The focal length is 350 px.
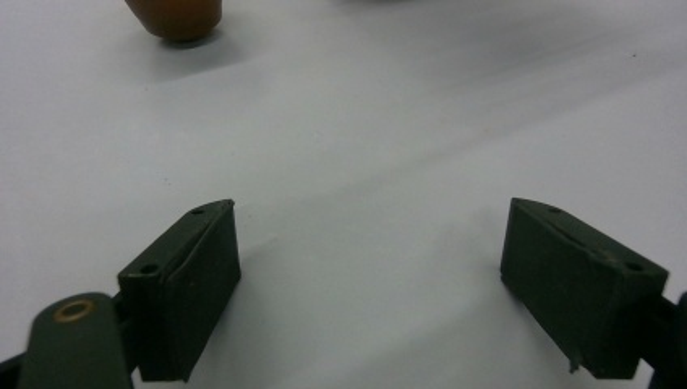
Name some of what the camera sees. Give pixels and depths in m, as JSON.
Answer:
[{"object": "brown capsule", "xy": [174, 18], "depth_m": 0.153}]

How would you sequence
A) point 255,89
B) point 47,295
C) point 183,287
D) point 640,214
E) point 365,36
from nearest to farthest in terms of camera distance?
point 183,287, point 47,295, point 640,214, point 255,89, point 365,36

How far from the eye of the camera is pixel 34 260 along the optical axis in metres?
0.10

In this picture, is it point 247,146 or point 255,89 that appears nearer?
point 247,146

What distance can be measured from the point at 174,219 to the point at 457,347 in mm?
91

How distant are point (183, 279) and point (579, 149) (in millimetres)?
142

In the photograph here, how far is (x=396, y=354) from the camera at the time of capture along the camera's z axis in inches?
3.45

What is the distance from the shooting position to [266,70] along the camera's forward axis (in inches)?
6.34

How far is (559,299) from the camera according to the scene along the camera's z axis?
0.233 feet

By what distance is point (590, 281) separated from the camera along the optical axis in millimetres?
64

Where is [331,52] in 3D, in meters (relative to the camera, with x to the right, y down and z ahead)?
(-0.005, -0.069, 0.171)

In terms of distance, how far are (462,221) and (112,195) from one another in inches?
4.55

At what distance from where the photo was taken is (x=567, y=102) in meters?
0.15

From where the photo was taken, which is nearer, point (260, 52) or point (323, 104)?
point (323, 104)

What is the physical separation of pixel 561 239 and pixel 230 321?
8.1cm

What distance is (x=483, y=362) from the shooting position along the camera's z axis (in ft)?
0.28

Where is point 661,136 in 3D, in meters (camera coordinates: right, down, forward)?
(0.128, -0.023, 0.139)

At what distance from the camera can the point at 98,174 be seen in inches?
4.79
